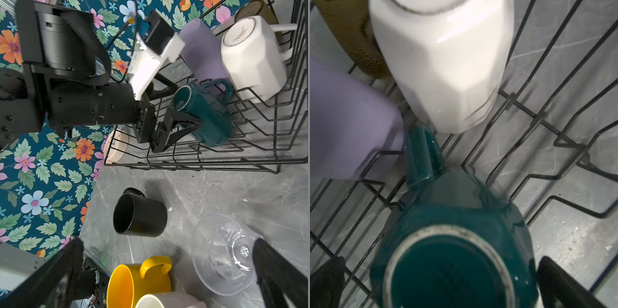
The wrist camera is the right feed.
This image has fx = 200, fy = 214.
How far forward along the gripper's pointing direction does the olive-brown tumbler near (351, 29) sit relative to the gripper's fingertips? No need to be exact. 11 centimetres
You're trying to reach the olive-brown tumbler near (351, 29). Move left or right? Left
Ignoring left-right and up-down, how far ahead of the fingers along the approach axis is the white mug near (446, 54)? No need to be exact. 3 centimetres
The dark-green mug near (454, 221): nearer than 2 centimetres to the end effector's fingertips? No
